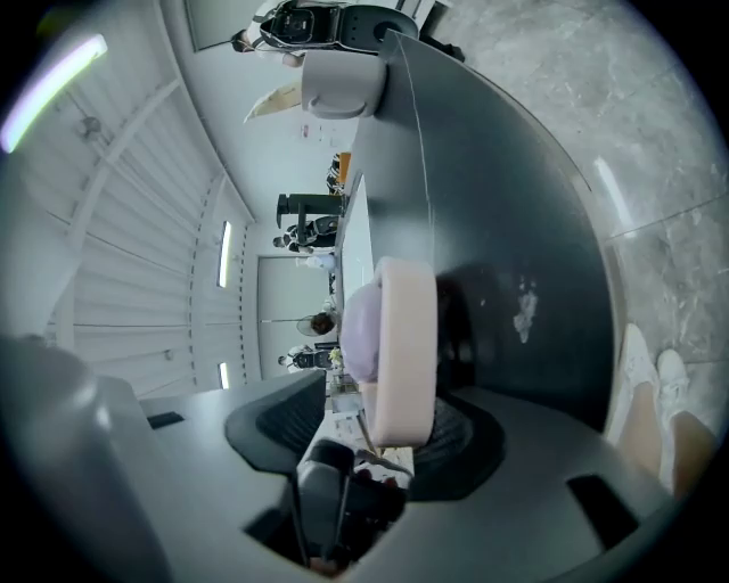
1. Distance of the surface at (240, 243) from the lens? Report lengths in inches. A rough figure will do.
Estimated at 151 in.
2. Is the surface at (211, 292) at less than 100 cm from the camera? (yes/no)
no
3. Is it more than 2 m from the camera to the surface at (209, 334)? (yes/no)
yes
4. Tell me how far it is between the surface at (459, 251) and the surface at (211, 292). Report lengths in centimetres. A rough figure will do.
The distance is about 379 cm.
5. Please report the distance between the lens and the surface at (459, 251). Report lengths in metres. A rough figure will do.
0.08 m, roughly.
